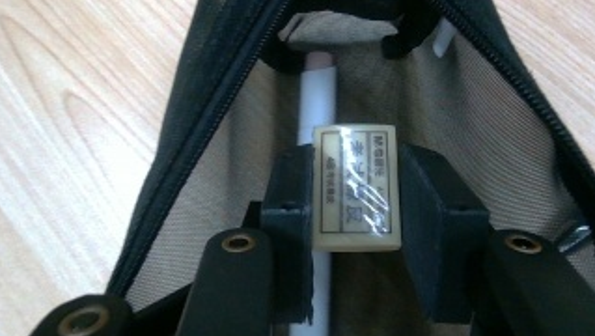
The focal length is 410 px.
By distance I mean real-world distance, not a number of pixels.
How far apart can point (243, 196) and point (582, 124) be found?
0.127 meters

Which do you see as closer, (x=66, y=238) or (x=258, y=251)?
(x=258, y=251)

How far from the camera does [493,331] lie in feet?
0.223

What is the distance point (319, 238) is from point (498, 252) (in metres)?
0.044

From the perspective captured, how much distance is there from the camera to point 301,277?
3.20 inches

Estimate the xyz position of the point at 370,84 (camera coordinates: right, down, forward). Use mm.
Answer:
(28, -32, 153)

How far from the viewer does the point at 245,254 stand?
0.071 metres

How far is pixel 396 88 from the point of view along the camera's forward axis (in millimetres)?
152

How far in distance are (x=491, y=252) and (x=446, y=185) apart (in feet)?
0.059

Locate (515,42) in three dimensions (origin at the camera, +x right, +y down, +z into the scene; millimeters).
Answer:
(84, -48, 151)

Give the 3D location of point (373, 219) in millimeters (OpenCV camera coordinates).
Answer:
(19, 13, 102)

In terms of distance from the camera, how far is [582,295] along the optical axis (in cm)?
5.7

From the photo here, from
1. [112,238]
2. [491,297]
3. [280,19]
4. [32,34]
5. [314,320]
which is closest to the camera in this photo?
[491,297]

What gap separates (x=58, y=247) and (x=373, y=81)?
0.134m

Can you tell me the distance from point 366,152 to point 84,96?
0.396 feet

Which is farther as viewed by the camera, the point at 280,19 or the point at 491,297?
the point at 280,19

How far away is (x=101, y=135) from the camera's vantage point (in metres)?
0.162

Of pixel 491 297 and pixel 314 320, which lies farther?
pixel 314 320

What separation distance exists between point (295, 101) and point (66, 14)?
0.108 meters

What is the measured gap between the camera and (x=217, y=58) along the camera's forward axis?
0.087 metres

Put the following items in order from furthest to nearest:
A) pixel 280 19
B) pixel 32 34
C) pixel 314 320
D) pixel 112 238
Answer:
pixel 32 34, pixel 112 238, pixel 314 320, pixel 280 19

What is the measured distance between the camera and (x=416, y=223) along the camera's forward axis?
89 mm

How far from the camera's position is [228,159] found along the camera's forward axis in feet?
0.503
